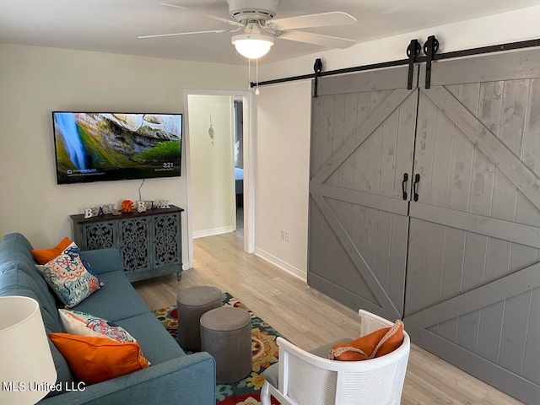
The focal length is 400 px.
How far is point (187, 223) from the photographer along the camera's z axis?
5.01 meters

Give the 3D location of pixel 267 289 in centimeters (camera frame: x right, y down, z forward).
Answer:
(-3, 96, 446)

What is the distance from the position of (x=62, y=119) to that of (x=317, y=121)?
2528 mm

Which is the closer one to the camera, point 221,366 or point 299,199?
point 221,366

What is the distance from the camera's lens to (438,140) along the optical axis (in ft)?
10.0

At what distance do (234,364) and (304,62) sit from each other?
3120 millimetres

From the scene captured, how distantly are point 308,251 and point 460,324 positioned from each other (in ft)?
5.96

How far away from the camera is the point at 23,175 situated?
3.95 meters

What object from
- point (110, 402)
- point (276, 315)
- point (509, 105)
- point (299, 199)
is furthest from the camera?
point (299, 199)

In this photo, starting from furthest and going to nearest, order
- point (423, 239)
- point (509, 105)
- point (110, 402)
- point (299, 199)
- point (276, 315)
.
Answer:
point (299, 199) → point (276, 315) → point (423, 239) → point (509, 105) → point (110, 402)

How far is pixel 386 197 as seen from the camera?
3.49 meters

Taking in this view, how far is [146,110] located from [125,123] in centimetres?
37

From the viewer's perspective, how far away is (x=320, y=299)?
4.23 metres

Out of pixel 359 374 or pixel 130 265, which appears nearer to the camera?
pixel 359 374

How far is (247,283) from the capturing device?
4.64 metres

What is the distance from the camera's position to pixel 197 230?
650cm

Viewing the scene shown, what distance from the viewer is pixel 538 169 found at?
2.50 meters

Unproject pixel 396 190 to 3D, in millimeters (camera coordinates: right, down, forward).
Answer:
(1063, -103, 3408)

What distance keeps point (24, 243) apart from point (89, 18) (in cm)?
180

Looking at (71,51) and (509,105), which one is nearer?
(509,105)

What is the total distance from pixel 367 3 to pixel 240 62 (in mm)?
2680

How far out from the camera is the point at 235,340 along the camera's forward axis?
2.77 metres

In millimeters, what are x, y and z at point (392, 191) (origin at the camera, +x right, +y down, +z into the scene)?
(1043, -97, 3438)
